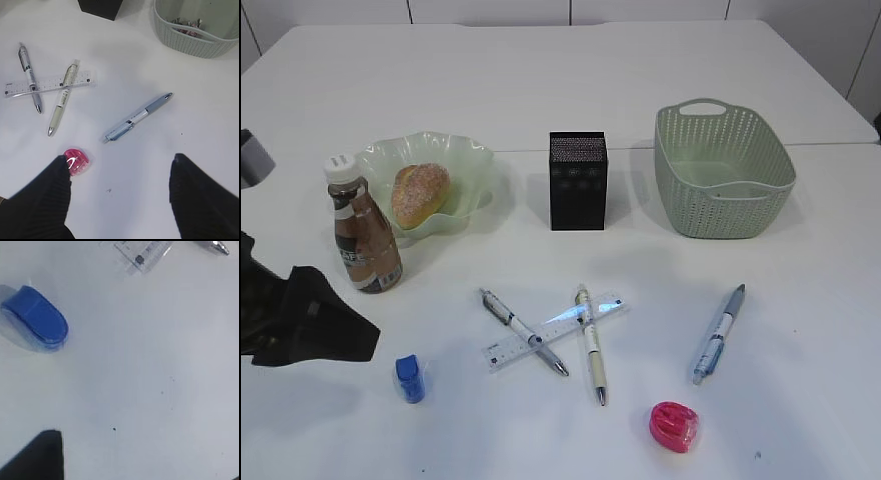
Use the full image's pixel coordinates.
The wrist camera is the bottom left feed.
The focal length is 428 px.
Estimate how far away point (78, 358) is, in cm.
26.8
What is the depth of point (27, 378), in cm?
25.5
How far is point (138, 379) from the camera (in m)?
0.28
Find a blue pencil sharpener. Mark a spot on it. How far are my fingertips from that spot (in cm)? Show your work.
Where the fingertips would meet: pixel (160, 460), depth ≈ 12.0 cm
Blue pencil sharpener: pixel (35, 316), depth ≈ 22.7 cm
Forward = object depth - fingertip depth = 22.7 - 12.0 = 10.7 cm
Right of the fingertips ≈ -6.4 cm
Down from the fingertips ≈ -4.8 cm
Total distance = √(forward² + right² + down²) = √(10.7² + (-6.4)² + (-4.8)²) = 13.4 cm
